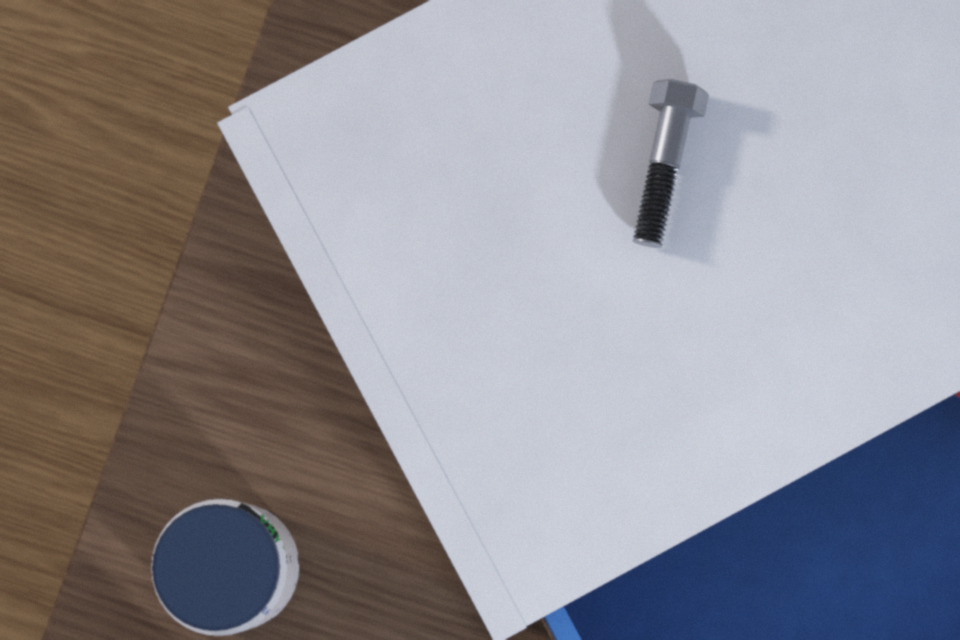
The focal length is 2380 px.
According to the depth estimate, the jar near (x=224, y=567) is 4.0 ft from the camera.
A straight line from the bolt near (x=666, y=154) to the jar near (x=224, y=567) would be 1.4 ft long.
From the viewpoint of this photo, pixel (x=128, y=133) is 7.1 ft away.
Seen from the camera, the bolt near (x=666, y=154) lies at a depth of 2.9 ft.
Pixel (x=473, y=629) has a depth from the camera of 4.3 ft.
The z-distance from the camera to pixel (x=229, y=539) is 4.0 ft.
